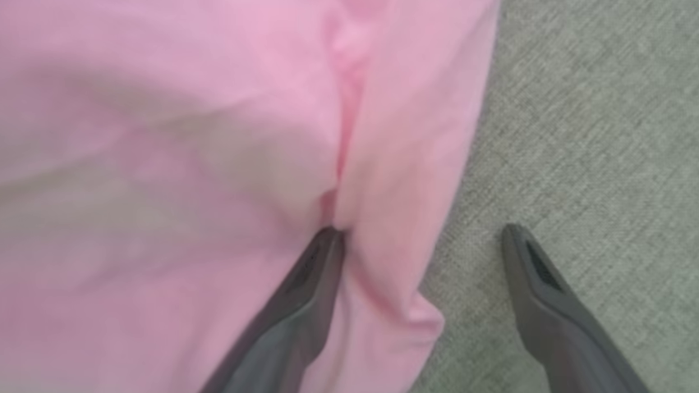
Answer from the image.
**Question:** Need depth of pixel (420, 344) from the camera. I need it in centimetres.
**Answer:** The z-distance from the camera to pixel (420, 344) is 9.3 centimetres.

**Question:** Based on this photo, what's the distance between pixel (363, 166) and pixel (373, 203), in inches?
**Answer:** A string stretched from pixel (363, 166) to pixel (373, 203) would measure 0.4 inches.

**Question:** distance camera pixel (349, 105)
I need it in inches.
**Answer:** In camera coordinates, pixel (349, 105) has a depth of 3.9 inches.

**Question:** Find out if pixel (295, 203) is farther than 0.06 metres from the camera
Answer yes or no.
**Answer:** yes

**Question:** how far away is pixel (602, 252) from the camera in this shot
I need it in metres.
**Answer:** Measured from the camera, pixel (602, 252) is 0.091 metres away.

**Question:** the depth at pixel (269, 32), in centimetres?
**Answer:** From the viewpoint of this photo, pixel (269, 32) is 10.0 centimetres away.

